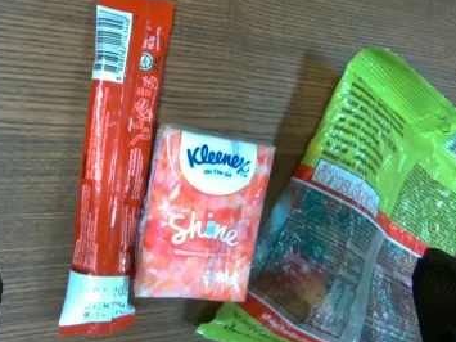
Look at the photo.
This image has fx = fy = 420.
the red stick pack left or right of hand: left
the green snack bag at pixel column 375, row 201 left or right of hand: right
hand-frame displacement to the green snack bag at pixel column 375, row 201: 8.9 centimeters right, 6.2 centimeters down, 11.0 centimeters forward
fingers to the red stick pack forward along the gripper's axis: 11.9 centimeters
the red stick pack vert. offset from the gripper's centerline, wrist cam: 3.2 centimeters up
